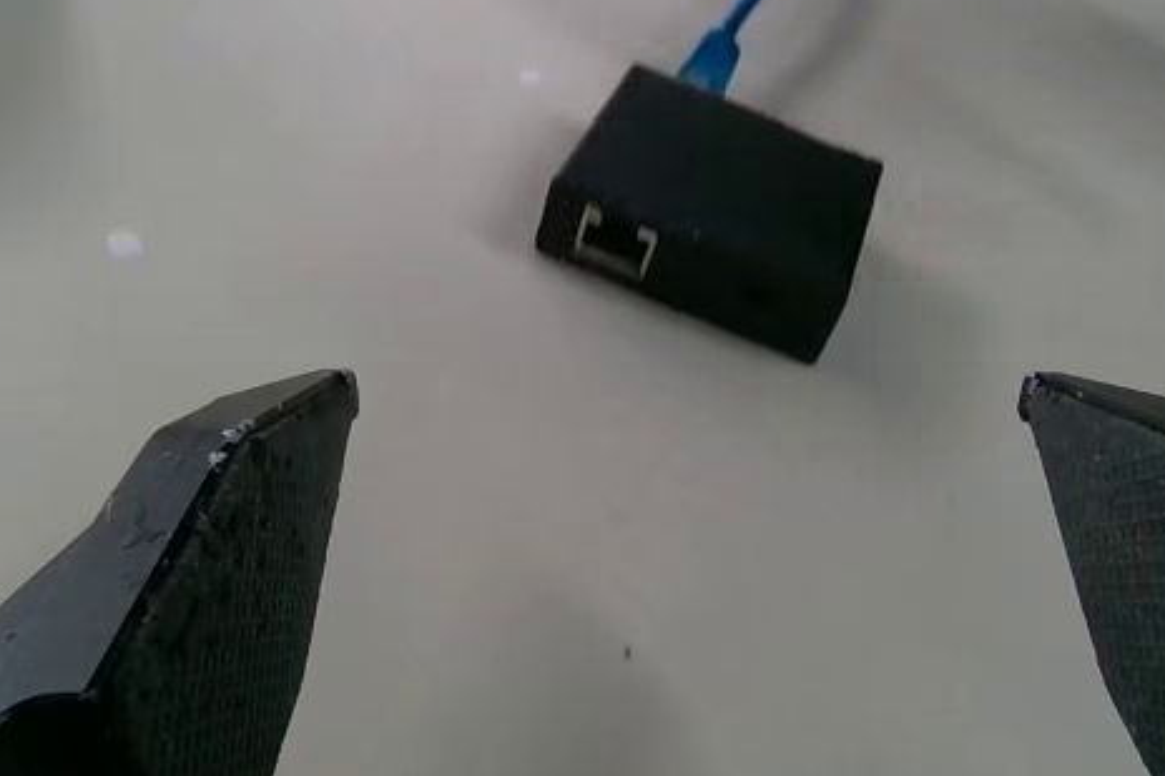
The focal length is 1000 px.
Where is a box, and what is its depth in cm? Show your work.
Location: (714, 209)
Opposite edges: (573, 151), (855, 269)
Size in the image = sqrt((855 - 573)**2 + (269 - 151)**2) = 306 px
Real size ~ 5.5 cm
Distance from the camera = focal length * real size / size in the image = 1000 * 5.5 / 306 = 18.0 cm
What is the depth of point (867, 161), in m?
0.198
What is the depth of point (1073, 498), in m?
0.091
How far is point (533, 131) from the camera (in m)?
0.205
